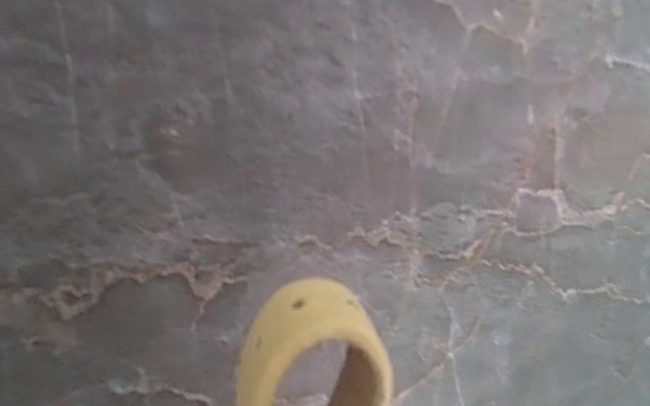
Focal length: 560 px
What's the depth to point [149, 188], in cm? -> ~9.1 cm
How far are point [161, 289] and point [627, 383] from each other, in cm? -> ~16.6 cm
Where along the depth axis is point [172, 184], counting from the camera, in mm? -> ~93 mm
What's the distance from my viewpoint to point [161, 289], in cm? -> ~9.4 cm
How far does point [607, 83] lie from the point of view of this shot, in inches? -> ~6.2 in
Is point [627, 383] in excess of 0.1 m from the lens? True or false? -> True
